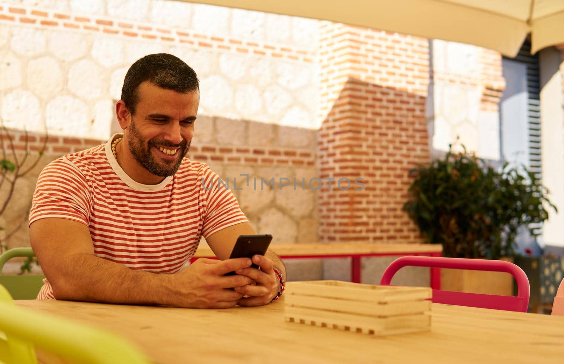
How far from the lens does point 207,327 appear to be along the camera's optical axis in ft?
3.56

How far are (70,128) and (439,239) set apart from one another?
355cm

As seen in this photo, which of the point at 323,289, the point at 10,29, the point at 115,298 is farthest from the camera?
the point at 10,29

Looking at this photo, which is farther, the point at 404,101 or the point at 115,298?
the point at 404,101

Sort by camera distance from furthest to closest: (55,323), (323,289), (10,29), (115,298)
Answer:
(10,29) → (115,298) → (323,289) → (55,323)

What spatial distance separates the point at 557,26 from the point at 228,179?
3188mm

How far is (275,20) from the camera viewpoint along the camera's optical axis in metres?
5.50

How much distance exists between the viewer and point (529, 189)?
20.4ft

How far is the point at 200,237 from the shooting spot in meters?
2.05

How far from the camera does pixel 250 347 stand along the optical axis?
2.95 feet

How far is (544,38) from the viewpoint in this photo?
8.83ft

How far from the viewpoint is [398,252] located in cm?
459

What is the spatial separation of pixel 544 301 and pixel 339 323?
17.6ft

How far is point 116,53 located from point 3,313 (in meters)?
4.57

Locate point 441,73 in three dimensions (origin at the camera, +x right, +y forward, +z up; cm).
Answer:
(167, 632, 114)

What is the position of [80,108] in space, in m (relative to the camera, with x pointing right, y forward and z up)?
(-1.57, 4.68, 0.58)

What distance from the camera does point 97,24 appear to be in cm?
475

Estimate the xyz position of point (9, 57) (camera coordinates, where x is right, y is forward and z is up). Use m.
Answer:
(-2.02, 4.46, 0.92)

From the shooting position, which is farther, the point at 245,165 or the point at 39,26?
the point at 245,165

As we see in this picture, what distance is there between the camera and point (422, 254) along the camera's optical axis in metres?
4.66

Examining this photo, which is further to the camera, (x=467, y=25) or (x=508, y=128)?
(x=508, y=128)

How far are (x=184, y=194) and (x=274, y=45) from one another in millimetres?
3813

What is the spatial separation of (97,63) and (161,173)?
322 centimetres
